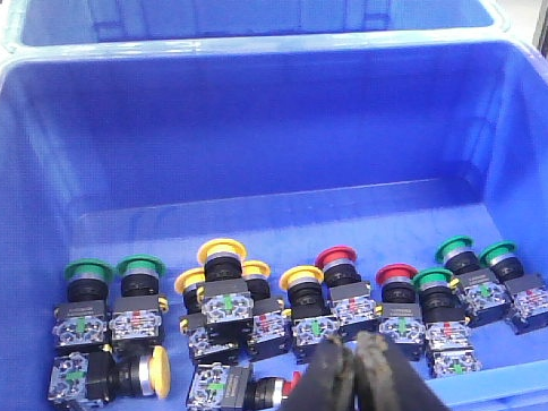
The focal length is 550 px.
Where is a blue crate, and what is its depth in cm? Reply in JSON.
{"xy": [41, 23], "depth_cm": 49.3}
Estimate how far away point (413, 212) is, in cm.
56.1
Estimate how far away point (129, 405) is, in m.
0.402
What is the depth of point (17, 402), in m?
0.340
